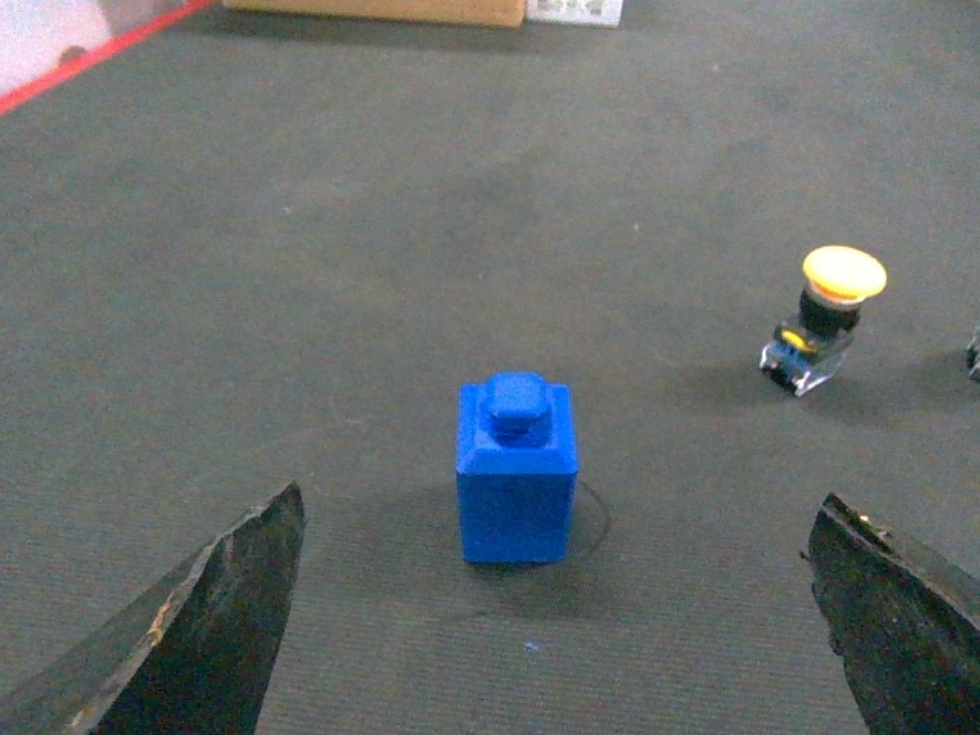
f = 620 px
Query: Would a ruler show the blue bin as wider than 0.7 in? (Y/N)
Result: Y
